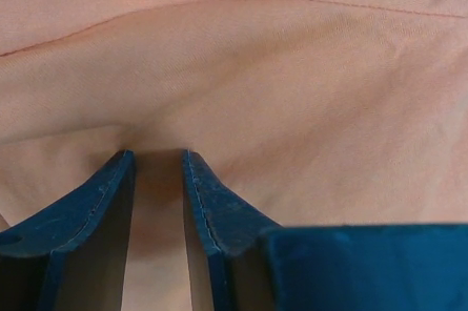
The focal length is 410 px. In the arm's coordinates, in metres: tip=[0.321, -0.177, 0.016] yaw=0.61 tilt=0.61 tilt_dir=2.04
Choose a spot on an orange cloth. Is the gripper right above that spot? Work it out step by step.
Orange cloth: at (288, 17)
Where the gripper would land: (157, 157)
Offset right in the picture ≈ 0.047 m
Offset up in the picture ≈ 0.049 m
Picture right, in the arm's axes = (cos(yaw), sin(yaw)) = (cos(0.61), sin(0.61)) = (0.820, 0.573)
Picture up, in the arm's axes = (-sin(yaw), cos(yaw)) = (-0.573, 0.820)
Move = offset right * picture right + offset up * picture up = 0.047 * (0.820, 0.573) + 0.049 * (-0.573, 0.820) = (0.010, 0.067) m
Goal = tip + move = (0.321, -0.177) + (0.010, 0.067) = (0.331, -0.110) m
Distance to move = sqrt(0.010^2 + 0.067^2) = 0.068 m
Lined up (within 0.02 m)? 0.068 >= 0.02, so no
